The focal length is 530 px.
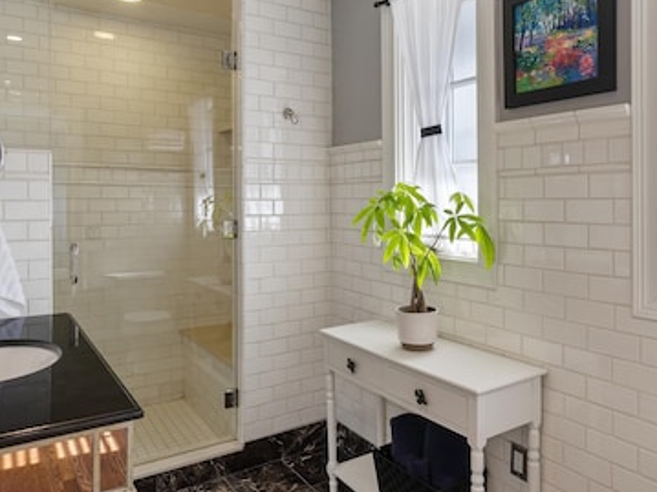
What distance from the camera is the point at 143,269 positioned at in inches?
128

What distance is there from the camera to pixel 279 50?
2.81 m

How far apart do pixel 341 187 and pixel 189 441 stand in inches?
62.9

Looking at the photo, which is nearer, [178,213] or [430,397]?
[430,397]

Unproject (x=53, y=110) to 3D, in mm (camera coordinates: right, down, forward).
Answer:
(-1384, -691, 2653)

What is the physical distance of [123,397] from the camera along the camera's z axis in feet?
4.42

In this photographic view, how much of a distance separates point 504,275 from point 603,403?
0.54 metres

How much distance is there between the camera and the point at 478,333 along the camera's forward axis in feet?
6.98

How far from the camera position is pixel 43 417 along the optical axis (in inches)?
47.8

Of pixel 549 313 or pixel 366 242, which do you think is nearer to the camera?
pixel 549 313

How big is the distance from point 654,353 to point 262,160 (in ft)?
6.49

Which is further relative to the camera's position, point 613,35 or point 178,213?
point 178,213

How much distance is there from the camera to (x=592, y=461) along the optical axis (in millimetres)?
1750

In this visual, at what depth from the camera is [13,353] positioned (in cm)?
181

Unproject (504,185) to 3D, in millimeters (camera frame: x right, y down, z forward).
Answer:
(672, -234, 1974)

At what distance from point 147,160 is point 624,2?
2.65 m

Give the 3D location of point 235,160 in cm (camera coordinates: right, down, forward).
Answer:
(-50, -47, 284)

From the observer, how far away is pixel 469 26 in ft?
7.01

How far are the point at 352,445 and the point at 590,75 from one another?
84.8 inches

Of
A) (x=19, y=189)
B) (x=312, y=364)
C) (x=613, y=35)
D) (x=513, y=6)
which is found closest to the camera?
(x=613, y=35)

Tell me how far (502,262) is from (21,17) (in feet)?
8.24

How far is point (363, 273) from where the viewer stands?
2787 mm

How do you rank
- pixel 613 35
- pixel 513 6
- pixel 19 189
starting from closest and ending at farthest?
pixel 613 35 < pixel 513 6 < pixel 19 189
